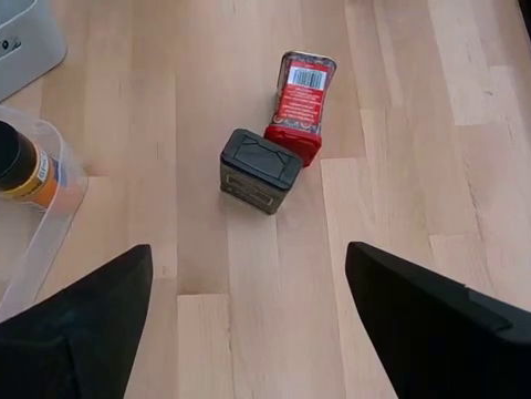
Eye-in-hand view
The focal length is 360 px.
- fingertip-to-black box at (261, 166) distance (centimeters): 17
